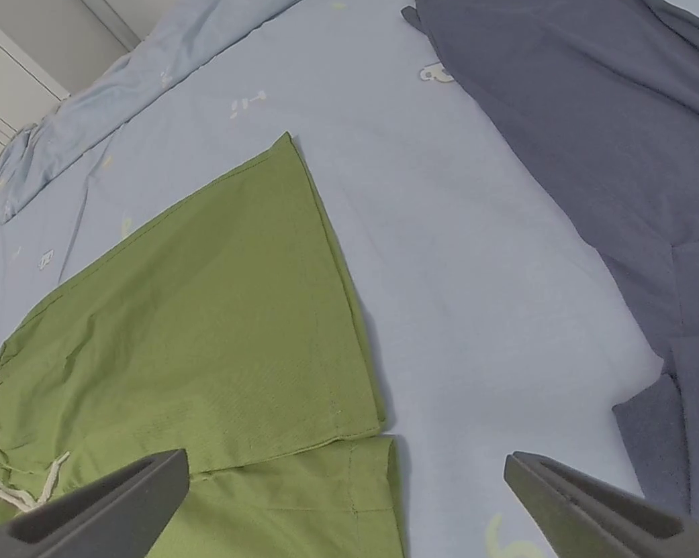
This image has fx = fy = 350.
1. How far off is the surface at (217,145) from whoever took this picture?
0.357 m
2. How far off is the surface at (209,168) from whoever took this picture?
0.342 m
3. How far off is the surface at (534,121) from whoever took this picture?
0.215 m
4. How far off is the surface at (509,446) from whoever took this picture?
0.146 m
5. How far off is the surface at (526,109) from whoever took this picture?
0.221 m
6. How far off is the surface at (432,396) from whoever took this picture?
0.170 m
